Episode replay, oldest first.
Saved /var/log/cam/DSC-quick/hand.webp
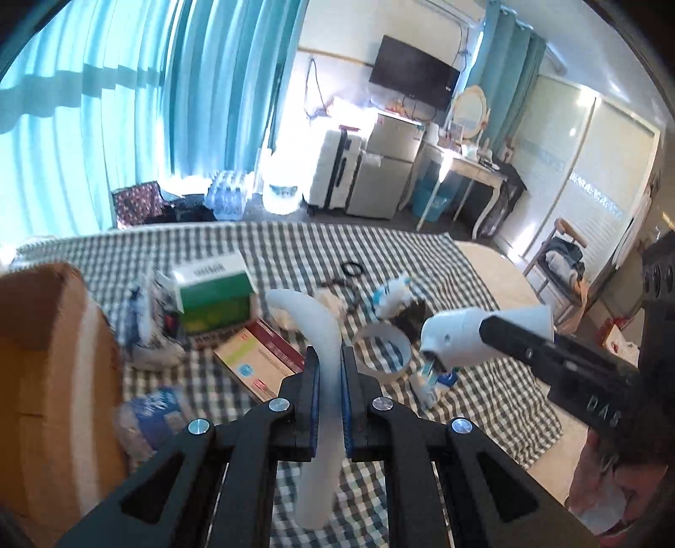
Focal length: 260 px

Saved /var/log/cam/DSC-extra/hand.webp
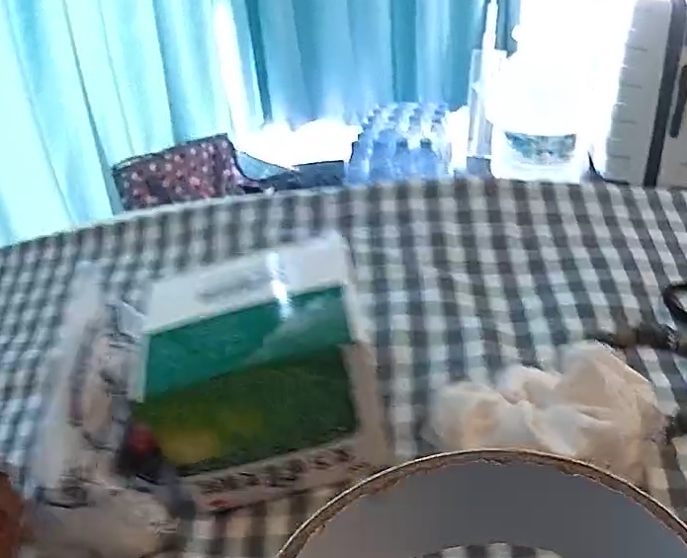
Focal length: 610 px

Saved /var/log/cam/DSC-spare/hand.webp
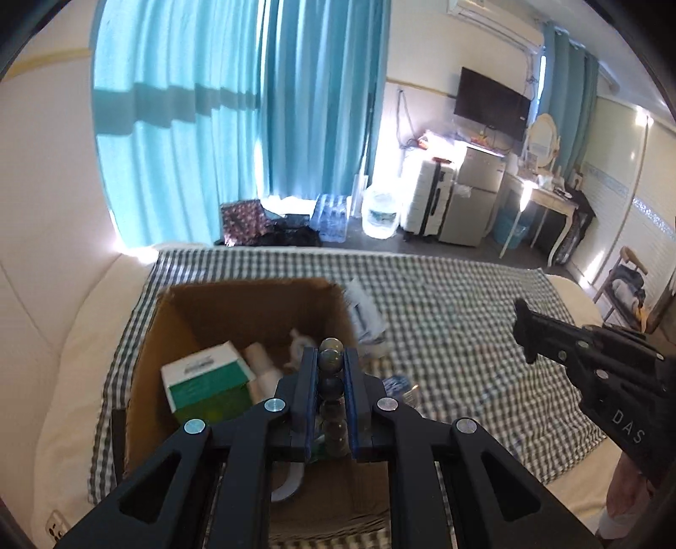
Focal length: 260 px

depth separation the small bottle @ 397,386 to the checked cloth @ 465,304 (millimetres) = 184
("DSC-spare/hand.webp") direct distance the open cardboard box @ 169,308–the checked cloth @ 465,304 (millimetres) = 532
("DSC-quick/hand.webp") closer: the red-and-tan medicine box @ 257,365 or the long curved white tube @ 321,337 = long curved white tube
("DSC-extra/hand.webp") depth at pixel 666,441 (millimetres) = 237
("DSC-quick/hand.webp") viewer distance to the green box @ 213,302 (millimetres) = 254
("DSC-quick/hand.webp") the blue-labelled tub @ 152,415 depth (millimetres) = 176
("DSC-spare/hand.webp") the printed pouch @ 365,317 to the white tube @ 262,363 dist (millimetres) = 165
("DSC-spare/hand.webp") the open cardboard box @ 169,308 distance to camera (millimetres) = 278
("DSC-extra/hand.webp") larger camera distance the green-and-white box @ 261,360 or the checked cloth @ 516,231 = checked cloth
